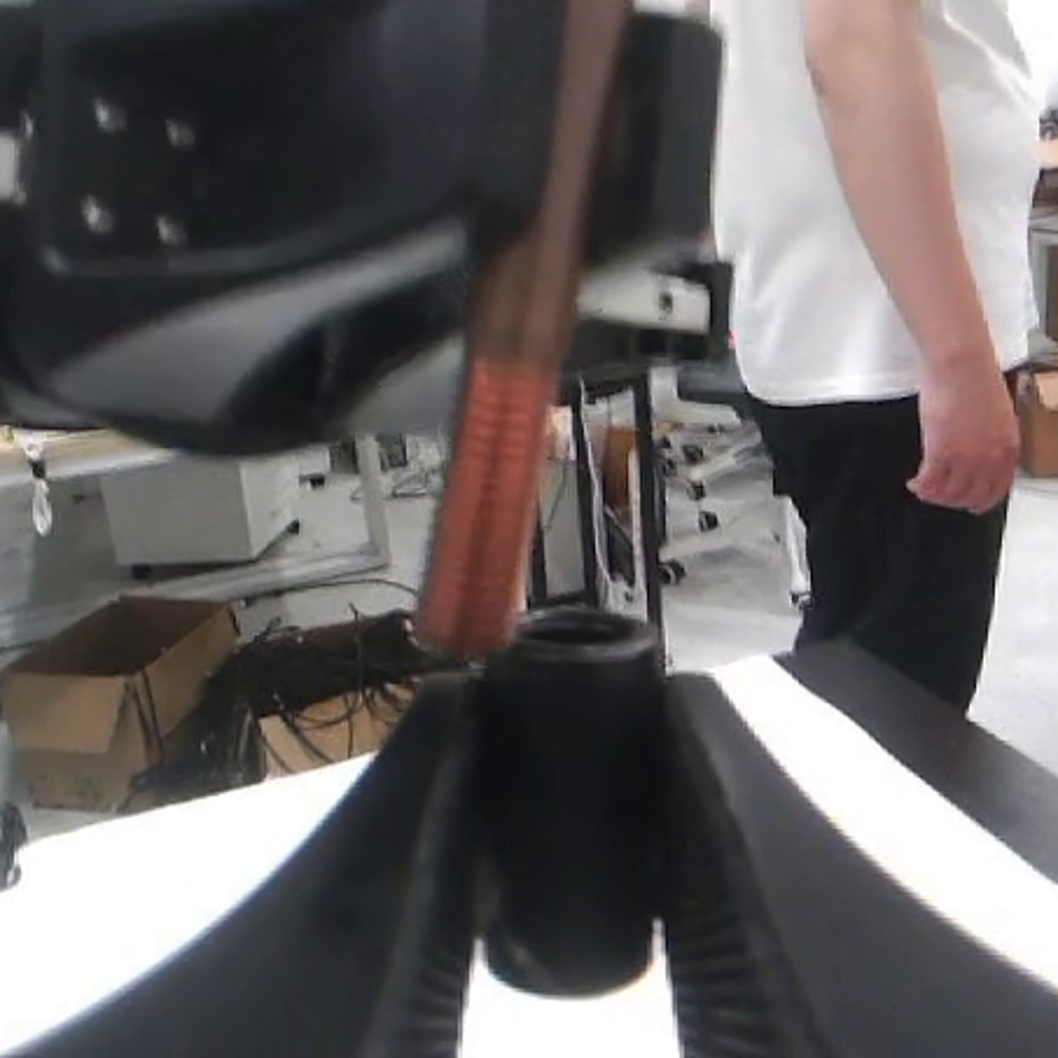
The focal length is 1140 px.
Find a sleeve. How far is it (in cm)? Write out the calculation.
Position in the image: (571, 734)
Edge pixels: (574, 608), (574, 996)
Size in the image = 996 - 608 = 388 px
Physical size ≈ 3.5 cm
Distance from the camera = focal length × physical size / size in the image = 1140 × 3.5 / 388 = 10.3 cm
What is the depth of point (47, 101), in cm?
12.6
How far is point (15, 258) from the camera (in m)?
0.130
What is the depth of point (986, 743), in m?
0.720
